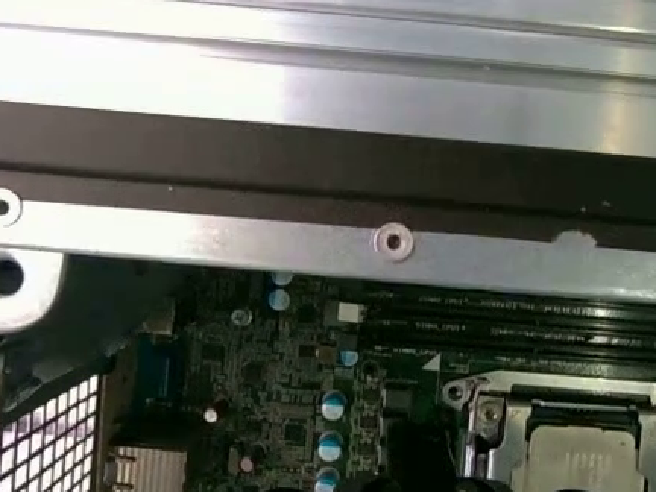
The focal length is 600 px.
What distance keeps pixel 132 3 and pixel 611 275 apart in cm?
22.9

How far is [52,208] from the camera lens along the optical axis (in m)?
0.08

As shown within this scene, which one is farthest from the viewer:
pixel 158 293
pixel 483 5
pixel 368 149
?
pixel 483 5

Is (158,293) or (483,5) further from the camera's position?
(483,5)

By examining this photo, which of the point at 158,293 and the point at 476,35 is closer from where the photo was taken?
the point at 158,293

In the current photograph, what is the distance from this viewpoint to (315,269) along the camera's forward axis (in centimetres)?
7.7

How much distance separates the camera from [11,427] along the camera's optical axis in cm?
15.3

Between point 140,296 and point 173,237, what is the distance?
3.32 inches

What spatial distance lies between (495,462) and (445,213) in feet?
0.57

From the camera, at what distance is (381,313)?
8.78 inches

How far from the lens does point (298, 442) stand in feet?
0.76

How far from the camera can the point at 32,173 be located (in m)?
0.08

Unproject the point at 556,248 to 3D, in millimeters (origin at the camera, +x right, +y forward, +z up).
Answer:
(29, 74, 0)

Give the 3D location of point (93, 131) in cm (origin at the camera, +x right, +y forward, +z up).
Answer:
(-2.9, 7.7, 1.4)

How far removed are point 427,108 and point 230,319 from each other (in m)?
0.11

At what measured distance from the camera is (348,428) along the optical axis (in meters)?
0.23

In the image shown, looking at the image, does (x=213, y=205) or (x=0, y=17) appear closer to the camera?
(x=213, y=205)

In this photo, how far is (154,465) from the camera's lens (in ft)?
0.68

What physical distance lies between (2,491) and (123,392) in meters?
0.06

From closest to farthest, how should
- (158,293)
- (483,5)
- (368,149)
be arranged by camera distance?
(368,149)
(158,293)
(483,5)

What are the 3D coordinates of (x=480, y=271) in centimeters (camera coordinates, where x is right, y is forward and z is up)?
(1.9, 7.5, -0.3)

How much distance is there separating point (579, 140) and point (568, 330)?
7.7 cm

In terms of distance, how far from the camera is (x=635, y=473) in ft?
0.71
